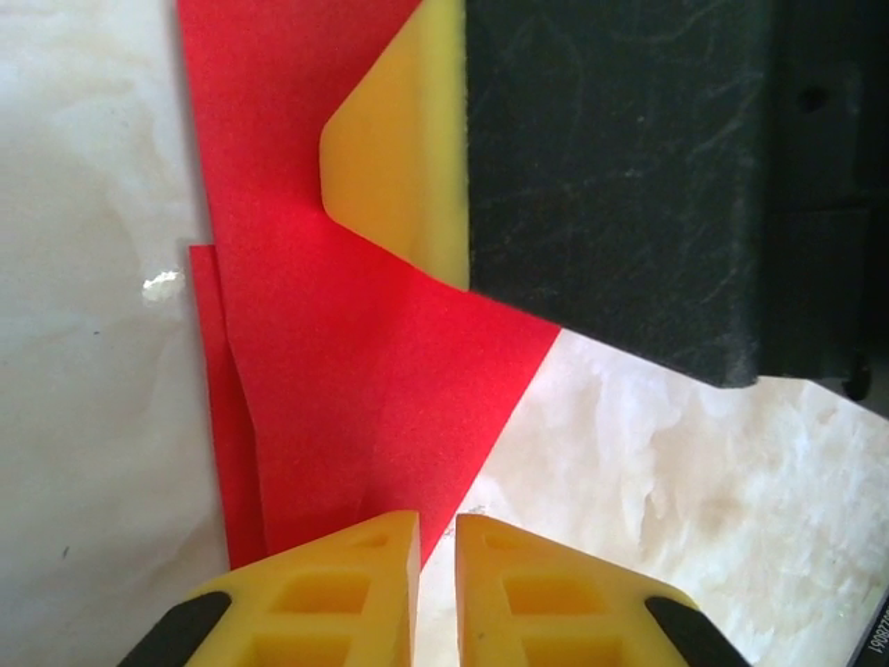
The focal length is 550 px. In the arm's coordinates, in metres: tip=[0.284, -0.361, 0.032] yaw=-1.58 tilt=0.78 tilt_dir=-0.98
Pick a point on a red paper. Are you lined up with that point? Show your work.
Red paper: pixel (349, 361)
Where the gripper would land if lowered straight down: (387, 510)
Offset right in the image ≈ -0.008 m
Offset up in the image ≈ 0.030 m
Image right, in the arm's axes = (cos(yaw), sin(yaw)) = (cos(-1.58), sin(-1.58)) = (-0.009, -1.000)
Image up, in the arm's axes = (-sin(yaw), cos(yaw)) = (1.000, -0.009)
Move = offset right · image right + offset up · image up = -0.008 · (-0.009, -1.000) + 0.030 · (1.000, -0.009) = (0.030, 0.008) m
Goal = tip + move = (0.284, -0.361) + (0.030, 0.008) = (0.314, -0.353) m
Length of the move = √(0.030² + 0.008²) = 0.031 m
Lined up (within 0.02 m)? 0.031 ≥ 0.02, so no
